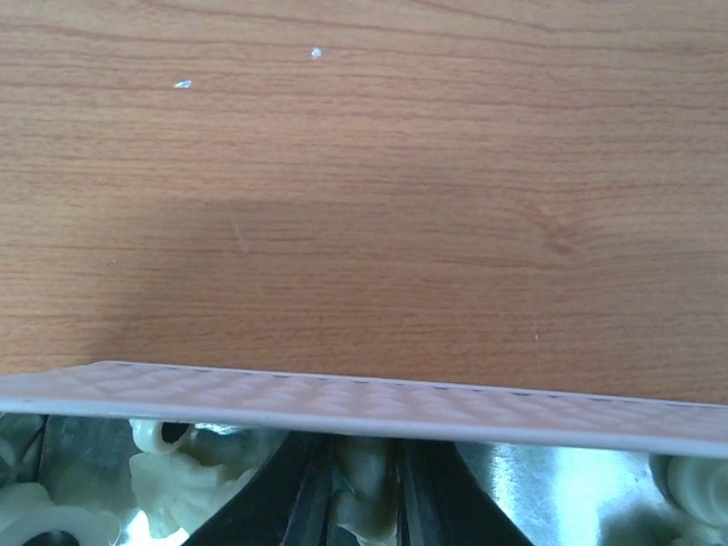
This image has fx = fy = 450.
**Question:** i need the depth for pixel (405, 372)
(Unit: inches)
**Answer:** 4.2 in

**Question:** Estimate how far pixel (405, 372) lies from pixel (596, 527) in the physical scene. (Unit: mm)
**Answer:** 52 mm

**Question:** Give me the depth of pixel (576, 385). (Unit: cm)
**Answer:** 10.5 cm

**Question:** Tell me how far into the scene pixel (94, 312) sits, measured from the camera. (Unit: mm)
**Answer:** 107 mm

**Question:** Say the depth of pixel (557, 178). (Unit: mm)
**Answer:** 112 mm

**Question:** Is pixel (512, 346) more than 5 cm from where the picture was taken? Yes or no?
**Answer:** yes

